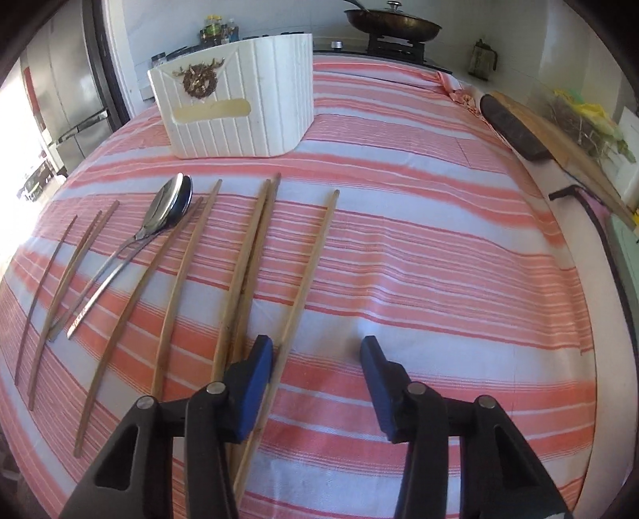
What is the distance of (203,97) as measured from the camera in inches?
6.60

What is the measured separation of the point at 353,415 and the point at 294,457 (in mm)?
36

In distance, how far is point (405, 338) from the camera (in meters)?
0.126

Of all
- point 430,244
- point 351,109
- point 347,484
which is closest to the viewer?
point 347,484

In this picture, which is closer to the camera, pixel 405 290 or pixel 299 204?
pixel 405 290

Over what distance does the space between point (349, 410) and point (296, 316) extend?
0.191 ft

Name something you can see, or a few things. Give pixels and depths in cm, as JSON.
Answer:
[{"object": "white ribbed holder", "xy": [239, 100], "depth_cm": 17.1}]

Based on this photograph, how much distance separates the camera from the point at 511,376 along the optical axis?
10.6 centimetres

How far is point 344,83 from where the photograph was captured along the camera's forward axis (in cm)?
38.6

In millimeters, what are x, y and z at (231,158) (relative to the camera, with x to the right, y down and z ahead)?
(-89, -126, 231)

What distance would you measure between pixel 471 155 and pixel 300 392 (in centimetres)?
30.5

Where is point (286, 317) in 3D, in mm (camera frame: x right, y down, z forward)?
(-16, 23, 135)

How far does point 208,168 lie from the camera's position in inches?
8.65

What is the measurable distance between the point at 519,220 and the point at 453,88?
1.466 feet

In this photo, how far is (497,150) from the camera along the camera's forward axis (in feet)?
0.812

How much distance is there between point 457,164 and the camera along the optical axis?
0.706 feet

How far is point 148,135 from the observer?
0.996ft

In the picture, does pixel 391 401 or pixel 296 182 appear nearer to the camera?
pixel 391 401
